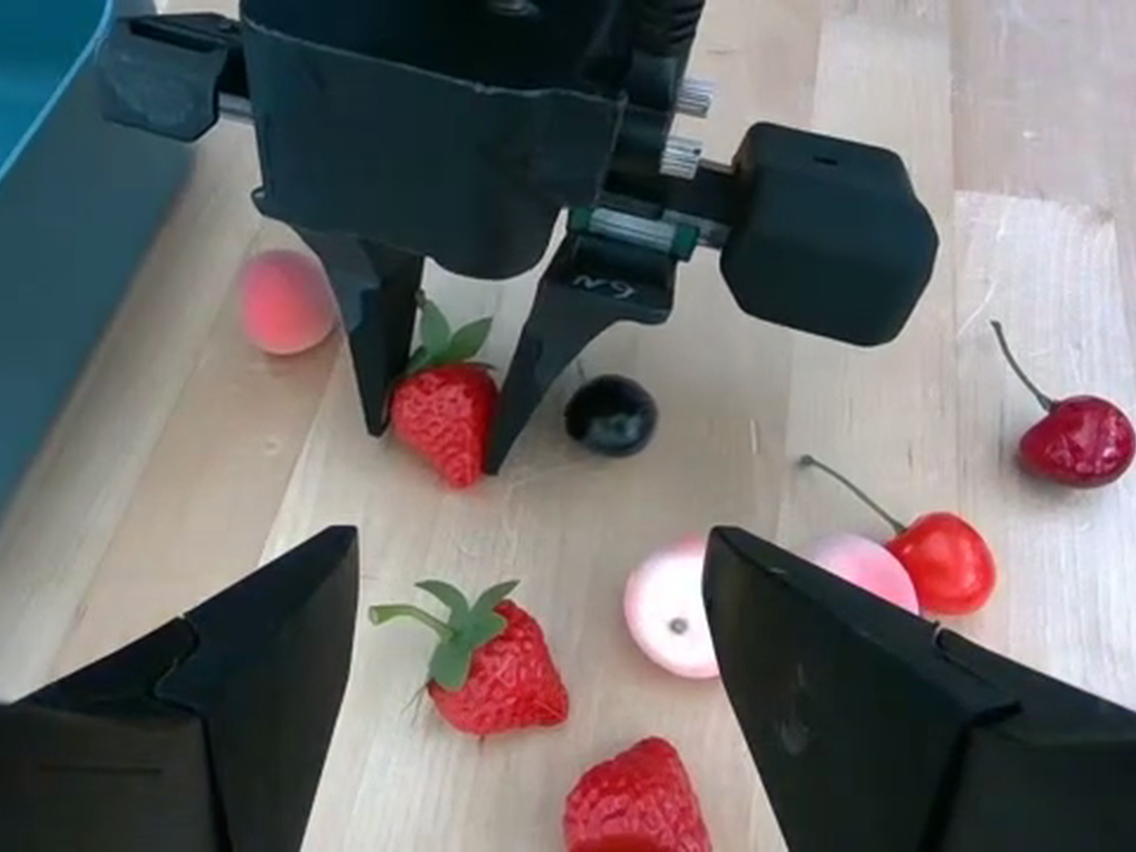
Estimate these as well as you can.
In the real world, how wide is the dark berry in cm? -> about 2.5 cm
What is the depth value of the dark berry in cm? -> about 21.1 cm
